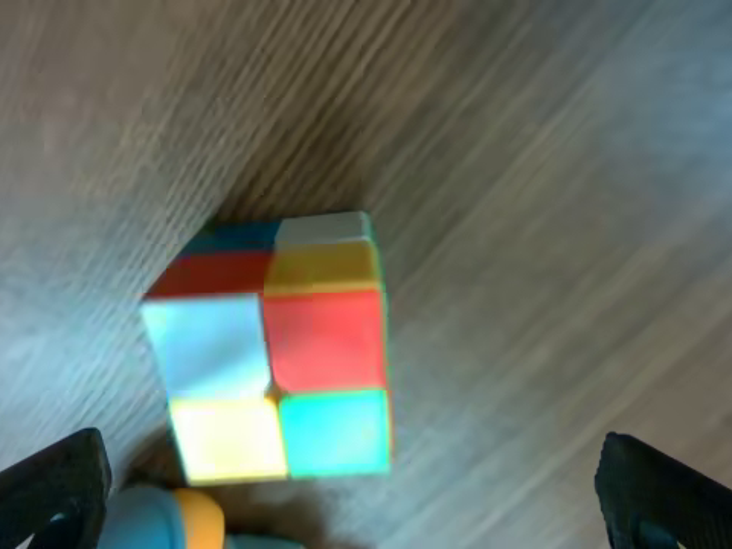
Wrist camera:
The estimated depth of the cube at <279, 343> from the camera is 103 mm.
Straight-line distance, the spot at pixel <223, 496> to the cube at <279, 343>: 116 mm.
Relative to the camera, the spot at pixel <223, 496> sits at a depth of 188 mm.
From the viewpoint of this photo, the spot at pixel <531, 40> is 128 mm away.
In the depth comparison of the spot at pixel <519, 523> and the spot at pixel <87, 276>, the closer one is the spot at pixel <87, 276>.
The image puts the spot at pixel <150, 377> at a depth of 165 mm.
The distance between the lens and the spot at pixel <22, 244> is 145 mm.
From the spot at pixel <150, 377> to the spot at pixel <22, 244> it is 57 mm.
